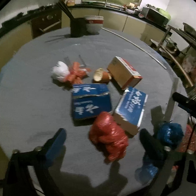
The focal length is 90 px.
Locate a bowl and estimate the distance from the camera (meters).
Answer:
(94, 24), 0.363 meters

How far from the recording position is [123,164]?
0.14 metres

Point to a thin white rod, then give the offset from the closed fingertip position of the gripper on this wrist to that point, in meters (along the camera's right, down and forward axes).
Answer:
(132, 43), offset (0.191, -0.362, 0.315)

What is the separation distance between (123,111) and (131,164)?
115 millimetres

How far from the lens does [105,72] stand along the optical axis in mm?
218

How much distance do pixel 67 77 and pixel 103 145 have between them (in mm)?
166

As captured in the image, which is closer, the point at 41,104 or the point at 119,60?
the point at 41,104

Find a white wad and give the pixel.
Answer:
[60, 71]

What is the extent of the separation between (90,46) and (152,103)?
31.6 cm

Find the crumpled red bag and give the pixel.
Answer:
(109, 140)

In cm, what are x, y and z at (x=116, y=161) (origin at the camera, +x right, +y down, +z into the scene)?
(3.4, 12.2, 14.5)

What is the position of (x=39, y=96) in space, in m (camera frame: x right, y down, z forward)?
(-0.143, -0.006, 0.194)

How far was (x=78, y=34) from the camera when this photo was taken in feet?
1.24

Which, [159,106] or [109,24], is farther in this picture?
[109,24]

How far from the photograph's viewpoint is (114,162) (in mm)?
144

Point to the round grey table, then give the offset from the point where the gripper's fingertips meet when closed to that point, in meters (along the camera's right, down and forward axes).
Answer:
(34,105), offset (-0.155, -0.026, 0.051)

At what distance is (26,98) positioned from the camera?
185 millimetres

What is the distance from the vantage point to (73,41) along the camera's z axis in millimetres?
361

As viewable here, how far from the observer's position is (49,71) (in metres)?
0.24

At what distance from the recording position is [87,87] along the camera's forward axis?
178 millimetres

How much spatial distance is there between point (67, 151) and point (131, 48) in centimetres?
48.5

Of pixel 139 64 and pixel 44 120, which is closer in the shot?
pixel 44 120

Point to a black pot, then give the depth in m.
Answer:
[77,27], 0.347 m
